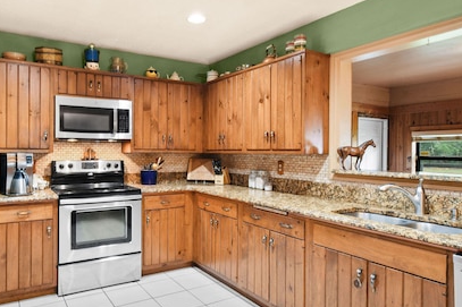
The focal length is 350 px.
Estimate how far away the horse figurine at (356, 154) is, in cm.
308.6
